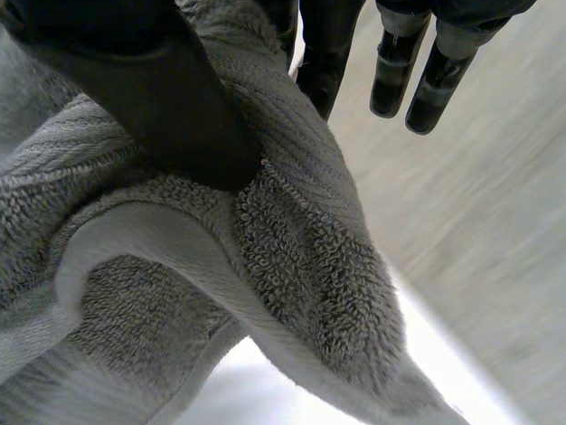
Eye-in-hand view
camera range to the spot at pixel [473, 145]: 62 centimeters
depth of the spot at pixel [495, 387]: 56 centimeters
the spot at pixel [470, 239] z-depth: 61 centimeters
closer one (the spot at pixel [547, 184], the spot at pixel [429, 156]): the spot at pixel [547, 184]
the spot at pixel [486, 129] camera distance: 61 centimeters
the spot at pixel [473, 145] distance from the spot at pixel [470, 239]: 16 centimeters
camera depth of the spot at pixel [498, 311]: 57 centimeters
